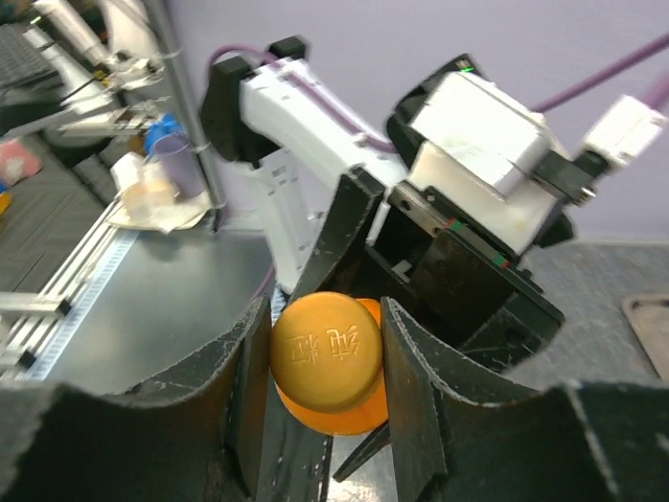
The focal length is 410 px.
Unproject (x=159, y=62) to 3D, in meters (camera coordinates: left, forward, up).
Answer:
(0.289, 0.677, 0.317)

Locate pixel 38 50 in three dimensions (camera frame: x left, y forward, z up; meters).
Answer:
(0.418, 0.574, 0.285)

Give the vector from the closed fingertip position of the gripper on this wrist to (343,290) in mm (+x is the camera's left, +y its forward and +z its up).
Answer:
(-8, 67, 1)

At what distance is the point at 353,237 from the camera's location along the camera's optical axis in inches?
7.42

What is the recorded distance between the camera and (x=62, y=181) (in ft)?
8.186

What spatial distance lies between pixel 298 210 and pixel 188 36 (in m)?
0.400

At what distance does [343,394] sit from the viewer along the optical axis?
0.418 ft

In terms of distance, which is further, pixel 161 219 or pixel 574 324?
pixel 161 219

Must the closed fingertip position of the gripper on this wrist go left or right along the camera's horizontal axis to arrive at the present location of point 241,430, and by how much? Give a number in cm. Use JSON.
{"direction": "left", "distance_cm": 1.7}

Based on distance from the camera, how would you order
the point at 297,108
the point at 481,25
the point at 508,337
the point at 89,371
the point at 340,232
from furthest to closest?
the point at 89,371, the point at 481,25, the point at 297,108, the point at 340,232, the point at 508,337

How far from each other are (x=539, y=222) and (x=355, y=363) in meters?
0.100

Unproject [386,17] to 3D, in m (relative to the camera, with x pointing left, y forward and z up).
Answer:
(-0.081, 0.615, 0.356)

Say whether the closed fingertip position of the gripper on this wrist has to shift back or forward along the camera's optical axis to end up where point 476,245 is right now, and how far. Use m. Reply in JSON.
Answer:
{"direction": "forward", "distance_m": 0.022}

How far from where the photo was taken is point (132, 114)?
1.241m

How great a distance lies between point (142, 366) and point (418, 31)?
2.244 feet

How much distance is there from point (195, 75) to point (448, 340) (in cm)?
69.1

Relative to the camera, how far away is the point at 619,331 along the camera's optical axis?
64.4 centimetres

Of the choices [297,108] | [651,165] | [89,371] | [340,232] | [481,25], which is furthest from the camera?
[651,165]

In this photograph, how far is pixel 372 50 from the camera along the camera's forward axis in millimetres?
651

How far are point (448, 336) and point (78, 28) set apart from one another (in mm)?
1376

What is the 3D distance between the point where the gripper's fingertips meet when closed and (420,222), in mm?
66

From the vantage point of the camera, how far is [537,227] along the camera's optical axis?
0.557ft

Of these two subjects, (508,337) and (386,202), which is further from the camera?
(386,202)

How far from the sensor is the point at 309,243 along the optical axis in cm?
52.3

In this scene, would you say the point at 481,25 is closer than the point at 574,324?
Yes

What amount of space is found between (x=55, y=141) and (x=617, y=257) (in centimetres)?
179.9

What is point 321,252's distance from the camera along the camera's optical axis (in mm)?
204
